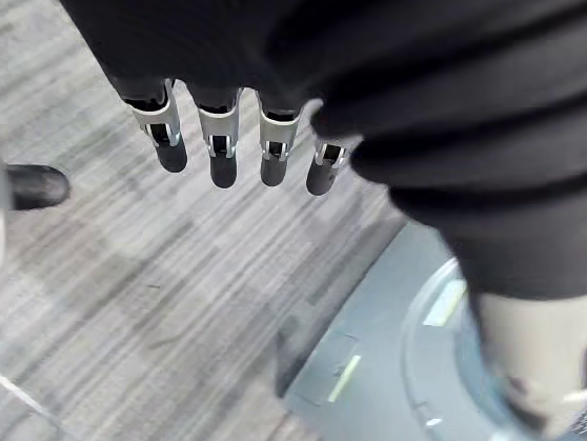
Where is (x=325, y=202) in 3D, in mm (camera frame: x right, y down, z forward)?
(70, -38, 698)

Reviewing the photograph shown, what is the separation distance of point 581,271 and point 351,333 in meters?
0.55

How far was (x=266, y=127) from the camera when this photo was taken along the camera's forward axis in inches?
5.64

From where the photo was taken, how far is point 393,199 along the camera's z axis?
94 millimetres

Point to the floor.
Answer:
(152,288)

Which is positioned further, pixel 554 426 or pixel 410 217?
pixel 554 426

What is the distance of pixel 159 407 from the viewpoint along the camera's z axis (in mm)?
514

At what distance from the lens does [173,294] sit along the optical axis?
54.5cm

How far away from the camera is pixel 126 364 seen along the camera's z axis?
0.50 metres

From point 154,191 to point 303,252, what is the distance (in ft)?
1.01

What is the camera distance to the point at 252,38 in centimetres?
6.2

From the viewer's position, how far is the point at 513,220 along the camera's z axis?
0.07 metres

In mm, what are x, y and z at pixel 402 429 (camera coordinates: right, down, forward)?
(137, 265, 394)

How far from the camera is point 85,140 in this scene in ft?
1.69

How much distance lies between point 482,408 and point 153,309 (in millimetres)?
486

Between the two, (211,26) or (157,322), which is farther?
(157,322)

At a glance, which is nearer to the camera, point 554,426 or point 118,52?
point 118,52

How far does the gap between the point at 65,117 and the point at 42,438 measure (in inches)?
19.20
